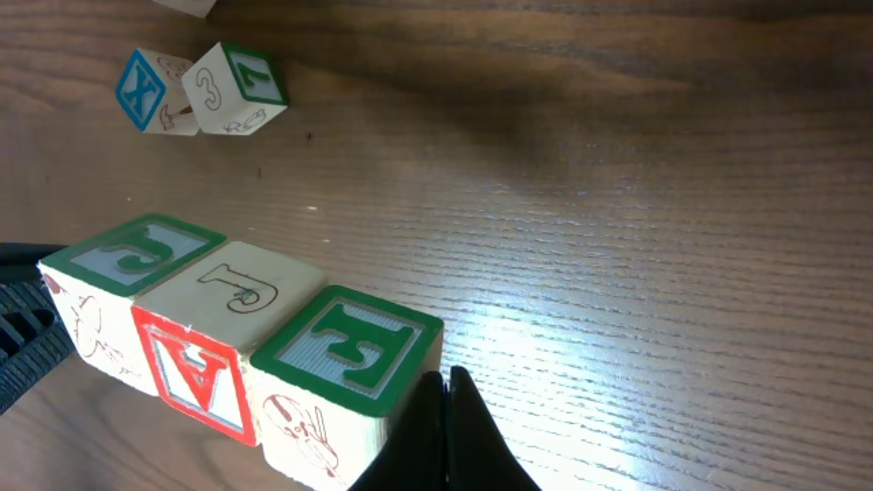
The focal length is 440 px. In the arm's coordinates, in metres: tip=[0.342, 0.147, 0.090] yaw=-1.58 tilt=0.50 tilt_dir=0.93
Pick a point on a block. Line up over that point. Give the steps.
Block: at (101, 272)
Where the gripper would land: (529, 298)
Gap right in the image ≈ -0.068 m
Gap up in the image ≈ 0.027 m
Image right, in the arm's axes = (cos(yaw), sin(yaw)) = (cos(-1.58), sin(-1.58)) = (-0.009, -1.000)
Image up, in the arm's axes = (-sin(yaw), cos(yaw)) = (1.000, -0.009)
Move = gap right * image right + gap up * image up = -0.068 * (-0.009, -1.000) + 0.027 * (1.000, -0.009) = (0.028, 0.068) m
Target = tip + move = (0.342, 0.147) + (0.028, 0.068) = (0.370, 0.215) m
Distance to move = sqrt(0.028^2 + 0.068^2) = 0.074 m
Lined up already (within 0.02 m)? 0.074 >= 0.02, so no
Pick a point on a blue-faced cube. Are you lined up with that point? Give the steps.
Blue-faced cube: at (150, 90)
Where the gripper would land: (529, 298)
Gap right in the image ≈ -0.179 m
Gap up in the image ≈ 0.090 m
Image right, in the arm's axes = (cos(yaw), sin(yaw)) = (cos(-1.58), sin(-1.58)) = (-0.009, -1.000)
Image up, in the arm's axes = (-sin(yaw), cos(yaw)) = (1.000, -0.009)
Move = gap right * image right + gap up * image up = -0.179 * (-0.009, -1.000) + 0.090 * (1.000, -0.009) = (0.092, 0.178) m
Target = tip + move = (0.342, 0.147) + (0.092, 0.178) = (0.434, 0.325) m
Distance to move = sqrt(0.092^2 + 0.178^2) = 0.200 m
Lined up (within 0.02 m)? 0.200 >= 0.02, so no
